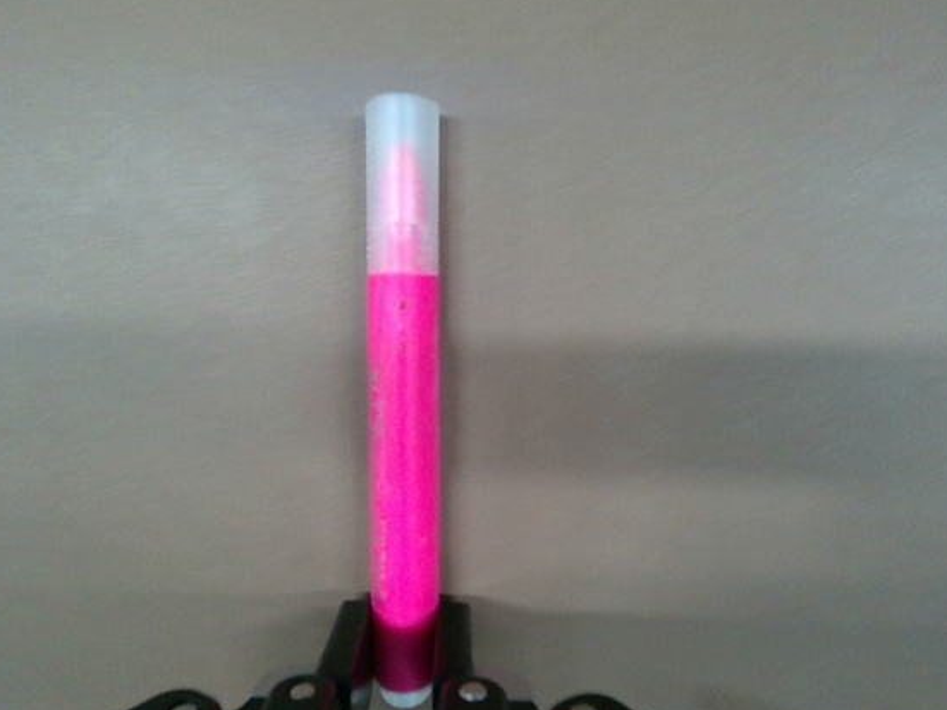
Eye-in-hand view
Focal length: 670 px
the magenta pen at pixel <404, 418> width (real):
1.5 centimeters
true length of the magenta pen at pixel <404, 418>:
13.0 centimeters
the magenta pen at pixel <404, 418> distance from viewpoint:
13.8 centimeters
